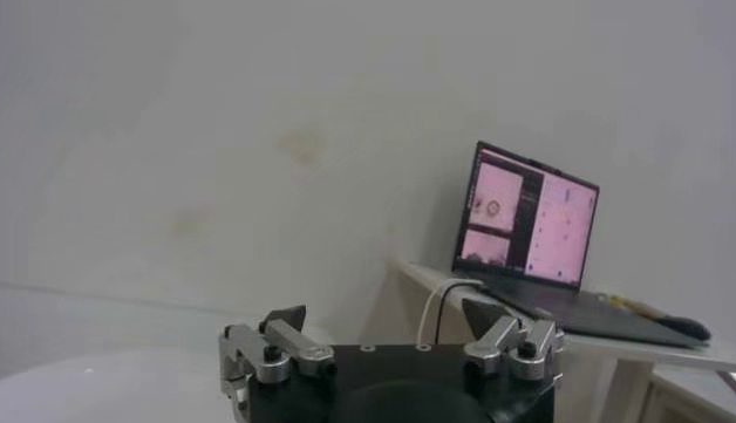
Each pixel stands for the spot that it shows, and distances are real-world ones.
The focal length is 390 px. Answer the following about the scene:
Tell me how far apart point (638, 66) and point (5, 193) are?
1.270m

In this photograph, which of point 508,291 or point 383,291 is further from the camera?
point 383,291

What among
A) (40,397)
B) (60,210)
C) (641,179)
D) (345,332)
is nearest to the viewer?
(40,397)

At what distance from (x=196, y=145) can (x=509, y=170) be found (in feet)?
1.884

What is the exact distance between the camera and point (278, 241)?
70.1 centimetres

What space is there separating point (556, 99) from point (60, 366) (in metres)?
0.962

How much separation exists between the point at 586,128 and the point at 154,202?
0.911 meters

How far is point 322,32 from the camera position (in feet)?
2.272

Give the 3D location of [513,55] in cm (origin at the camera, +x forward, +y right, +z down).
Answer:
(81.8, 30.7, -32.8)

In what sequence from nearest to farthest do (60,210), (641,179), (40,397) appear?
1. (40,397)
2. (60,210)
3. (641,179)

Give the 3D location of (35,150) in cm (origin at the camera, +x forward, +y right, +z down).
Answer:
(56.7, -48.6, -8.9)

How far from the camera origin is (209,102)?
0.645m

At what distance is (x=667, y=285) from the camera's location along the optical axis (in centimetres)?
102.8

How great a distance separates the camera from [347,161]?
2.387 ft

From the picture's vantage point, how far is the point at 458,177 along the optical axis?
804 millimetres

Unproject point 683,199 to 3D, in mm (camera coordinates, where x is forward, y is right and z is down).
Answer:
(1016, 836, -31)

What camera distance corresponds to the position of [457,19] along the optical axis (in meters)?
0.770

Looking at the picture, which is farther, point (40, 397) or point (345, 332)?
point (345, 332)

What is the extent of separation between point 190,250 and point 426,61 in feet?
1.823

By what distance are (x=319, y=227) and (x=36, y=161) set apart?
1.437 ft

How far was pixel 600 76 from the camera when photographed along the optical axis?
35.15 inches

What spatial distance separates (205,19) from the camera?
0.632 meters

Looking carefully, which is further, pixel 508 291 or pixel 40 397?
pixel 508 291
